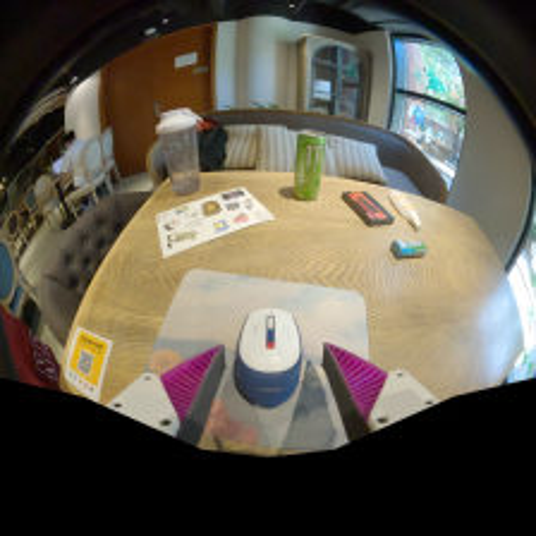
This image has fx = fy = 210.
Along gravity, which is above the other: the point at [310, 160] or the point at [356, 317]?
point at [310, 160]

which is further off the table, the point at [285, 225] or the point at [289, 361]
point at [289, 361]

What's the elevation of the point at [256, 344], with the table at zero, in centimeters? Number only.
4.8

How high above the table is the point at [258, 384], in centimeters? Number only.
4.3

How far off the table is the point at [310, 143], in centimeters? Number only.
13.2

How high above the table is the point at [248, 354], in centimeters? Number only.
4.9

